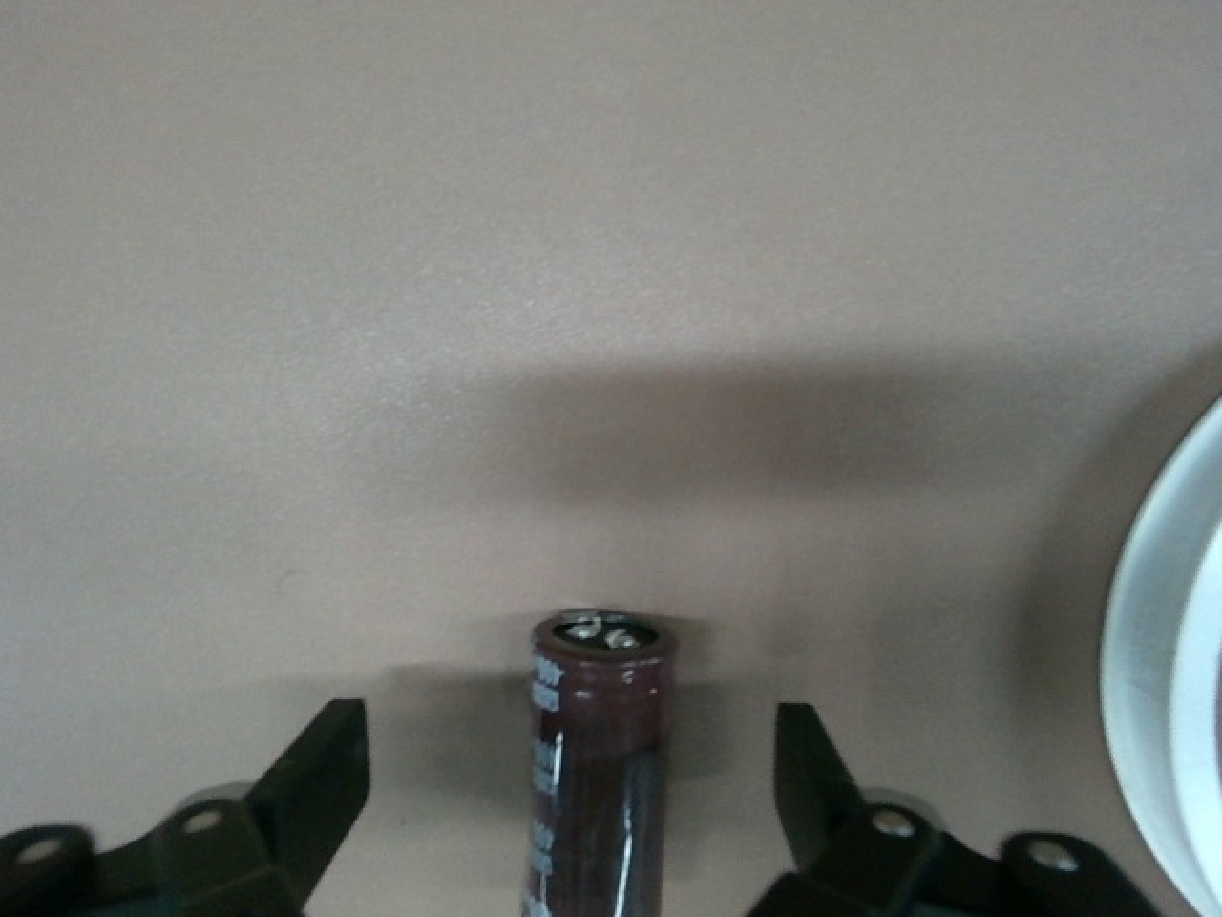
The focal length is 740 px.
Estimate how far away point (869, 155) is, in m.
0.151
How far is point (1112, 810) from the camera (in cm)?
15.9
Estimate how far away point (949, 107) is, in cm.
14.9
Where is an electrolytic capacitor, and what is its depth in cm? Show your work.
Pixel: (596, 767)
Edges: (532, 761), (664, 766)
Apparent size = √((664 − 532)² + (766 − 761)²) = 132 px
Real size ≈ 2.7 cm
Depth = focal length × real size ÷ apparent size = 740 × 2.7 ÷ 132 = 15.1 cm
